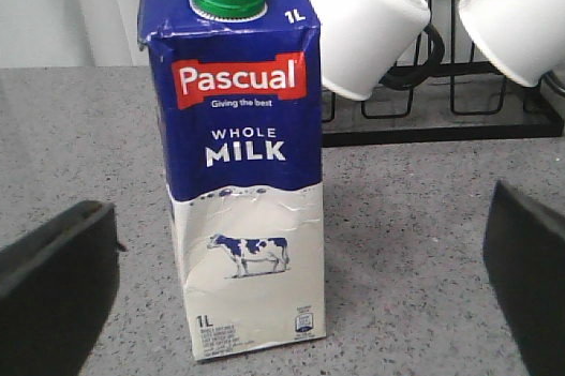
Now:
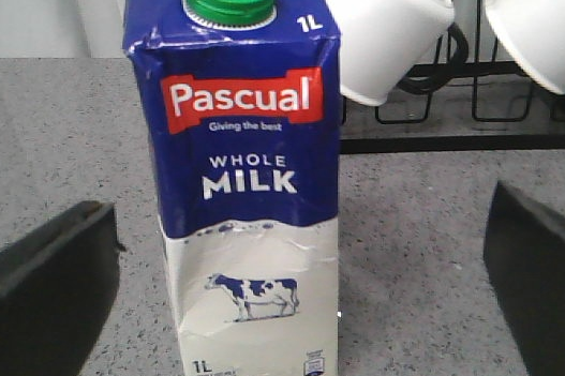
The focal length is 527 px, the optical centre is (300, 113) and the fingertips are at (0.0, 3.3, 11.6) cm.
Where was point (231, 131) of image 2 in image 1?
[229, 108]
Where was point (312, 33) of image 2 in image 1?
[297, 24]
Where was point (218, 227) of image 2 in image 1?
[218, 192]
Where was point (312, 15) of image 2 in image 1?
[297, 9]
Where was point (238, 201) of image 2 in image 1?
[236, 169]
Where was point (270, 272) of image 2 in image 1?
[264, 232]
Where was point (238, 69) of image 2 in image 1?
[235, 54]
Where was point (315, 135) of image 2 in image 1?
[300, 110]
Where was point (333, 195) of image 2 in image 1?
[317, 162]
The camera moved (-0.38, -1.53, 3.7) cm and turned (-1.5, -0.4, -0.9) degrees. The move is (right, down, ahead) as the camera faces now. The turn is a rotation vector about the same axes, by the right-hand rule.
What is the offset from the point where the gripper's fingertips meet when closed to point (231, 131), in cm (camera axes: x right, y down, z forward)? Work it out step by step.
In image 1: (229, 108)
Lens distortion: small
With the camera's turn undone = (229, 108) rotated by (1.5, 0.4, 0.9) degrees = (233, 93)
Disparity in y = 93 − 131 = -38 px
Pixels from centre = 93 − 113 = -20 px
Depth = (focal length × move down − pixels from centre × move ahead) ÷ disparity = (527 × (-1.53) − (-20) × 3.7) ÷ (-38) = (-806.31 − (-74)) ÷ (-38) = -732.31 ÷ (-38) = 19.3 cm
Right of the camera = (x − centre x) × depth ÷ focal length = (231 − 300) × 19.3 ÷ 527 = -2.5 cm
Down from the camera = (y − centre y) × depth ÷ focal length = (131 − 113) × 19.3 ÷ 527 = 0.7 cm
From the fingertips = (right, down, depth) − fingertips = (-2.5, 0.7, 19.3) − (0.0, 3.3, 11.6) = (-2.5, -2.6, 7.7) cm
Is that point where the fingertips would close? no
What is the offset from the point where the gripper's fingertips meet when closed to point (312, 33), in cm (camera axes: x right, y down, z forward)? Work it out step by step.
In image 1: (297, 24)
Lens distortion: small
With the camera's turn undone = (297, 24) rotated by (1.5, 0.4, 0.9) degrees = (302, 10)
Disparity in y = 10 − 33 = -23 px
Pixels from centre = 10 − 113 = -103 px
Depth = (focal length × move down − pixels from centre × move ahead) ÷ disparity = (527 × (-1.53) − (-103) × 3.7) ÷ (-23) = (-806.31 − (-381.1)) ÷ (-23) = -425.21 ÷ (-23) = 18.5 cm
Right of the camera = (x − centre x) × depth ÷ focal length = (312 − 300) × 18.5 ÷ 527 = 0.4 cm
Down from the camera = (y − centre y) × depth ÷ focal length = (33 − 113) × 18.5 ÷ 527 = -2.8 cm
From the fingertips = (right, down, depth) − fingertips = (0.4, -2.8, 18.5) − (0.0, 3.3, 11.6) = (0.4, -6.1, 6.9) cm
Is that point where the fingertips would close? no
